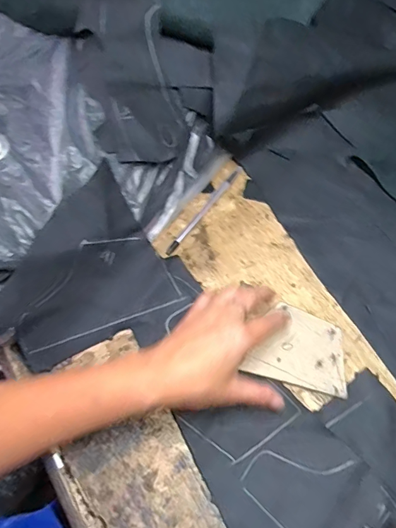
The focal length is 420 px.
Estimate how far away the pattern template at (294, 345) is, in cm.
40.8
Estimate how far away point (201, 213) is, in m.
0.47
